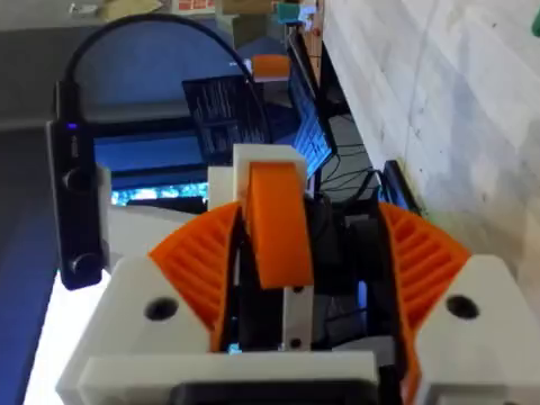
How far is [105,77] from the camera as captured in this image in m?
2.171

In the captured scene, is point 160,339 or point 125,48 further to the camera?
point 125,48

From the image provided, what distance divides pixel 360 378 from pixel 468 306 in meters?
0.044

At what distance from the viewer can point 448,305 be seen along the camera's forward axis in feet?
0.378

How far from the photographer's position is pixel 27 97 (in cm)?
227.6

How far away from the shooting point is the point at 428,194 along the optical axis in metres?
0.368

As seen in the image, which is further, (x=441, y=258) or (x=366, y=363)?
(x=441, y=258)

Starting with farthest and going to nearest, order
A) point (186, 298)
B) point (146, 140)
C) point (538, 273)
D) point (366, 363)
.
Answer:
point (146, 140) > point (538, 273) > point (186, 298) > point (366, 363)

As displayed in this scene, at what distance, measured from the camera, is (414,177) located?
0.394 m

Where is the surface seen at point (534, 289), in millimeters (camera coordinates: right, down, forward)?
(159, 52, 236)

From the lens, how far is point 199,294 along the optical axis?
0.123 meters

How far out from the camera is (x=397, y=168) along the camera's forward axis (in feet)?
1.400

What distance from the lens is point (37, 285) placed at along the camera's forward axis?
1.975m

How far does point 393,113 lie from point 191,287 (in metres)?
0.368

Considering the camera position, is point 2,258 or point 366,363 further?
point 2,258

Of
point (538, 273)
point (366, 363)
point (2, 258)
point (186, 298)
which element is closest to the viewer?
point (366, 363)

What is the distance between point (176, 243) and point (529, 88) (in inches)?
8.30

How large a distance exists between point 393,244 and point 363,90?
1.397ft

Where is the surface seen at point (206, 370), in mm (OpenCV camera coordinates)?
(-14, 39, 96)

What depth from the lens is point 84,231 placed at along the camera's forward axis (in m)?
0.291

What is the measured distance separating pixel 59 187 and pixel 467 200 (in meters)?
0.287

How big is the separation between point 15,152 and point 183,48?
43.32 inches

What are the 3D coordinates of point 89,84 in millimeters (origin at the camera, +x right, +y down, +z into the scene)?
(-932, -612, 2201)
